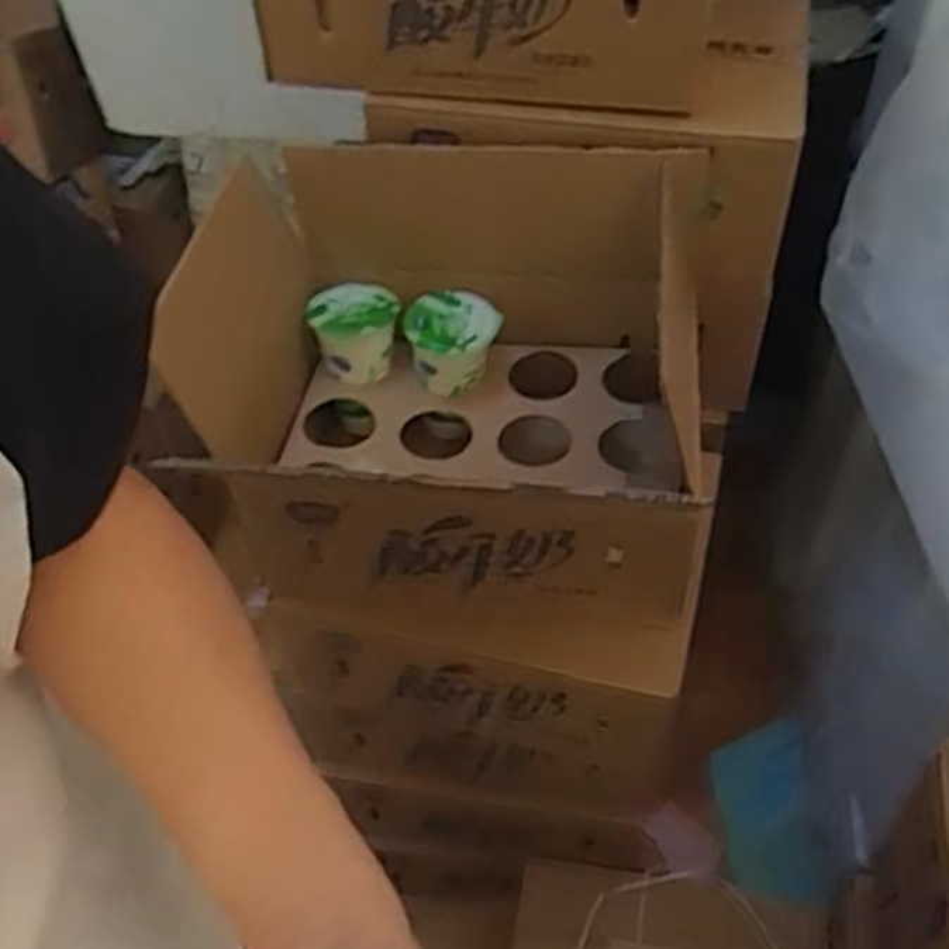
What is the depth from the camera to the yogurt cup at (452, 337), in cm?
96.2
